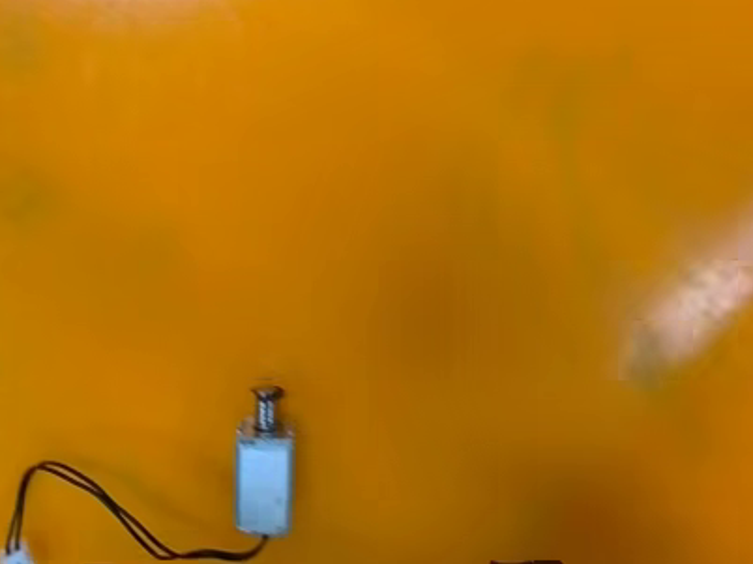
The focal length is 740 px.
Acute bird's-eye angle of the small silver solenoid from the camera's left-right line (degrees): 87
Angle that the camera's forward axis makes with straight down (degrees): 20
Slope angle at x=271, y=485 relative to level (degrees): 2
